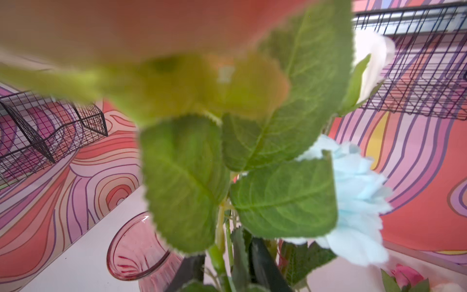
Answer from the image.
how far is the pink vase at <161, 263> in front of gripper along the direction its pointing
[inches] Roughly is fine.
About 3 inches
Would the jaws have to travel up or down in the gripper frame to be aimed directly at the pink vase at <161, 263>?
Down
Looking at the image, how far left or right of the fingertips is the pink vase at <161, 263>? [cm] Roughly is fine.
8 centimeters to the left
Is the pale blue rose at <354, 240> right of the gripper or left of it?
Right
